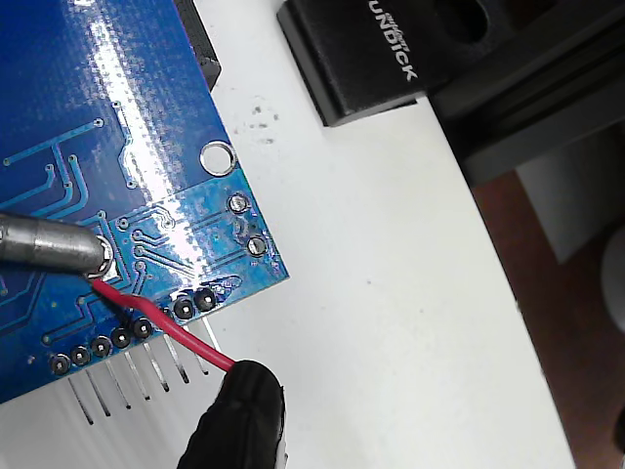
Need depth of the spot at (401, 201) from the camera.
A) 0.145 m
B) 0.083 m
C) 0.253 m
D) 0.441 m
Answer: C
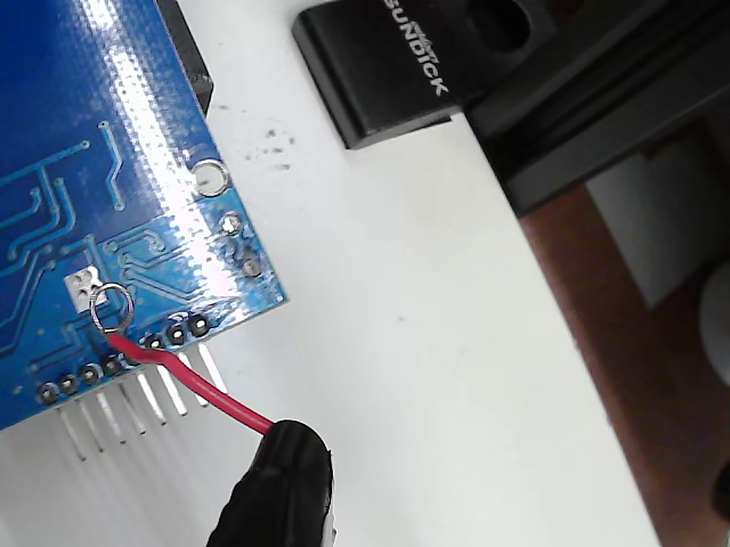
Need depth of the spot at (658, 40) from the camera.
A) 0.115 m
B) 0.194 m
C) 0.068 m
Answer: B
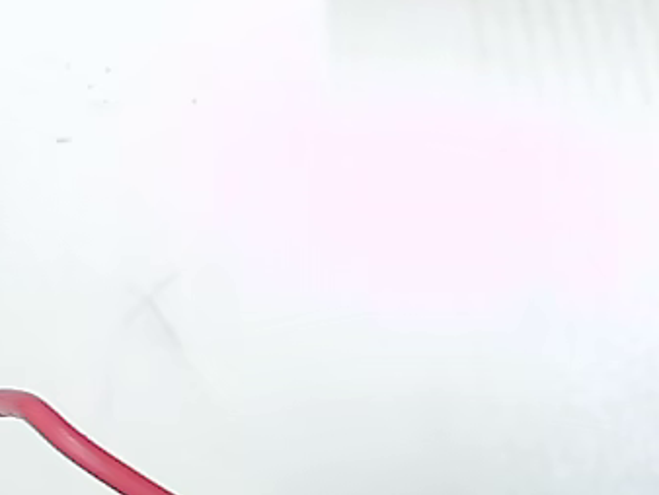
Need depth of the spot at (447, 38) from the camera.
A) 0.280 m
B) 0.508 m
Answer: A
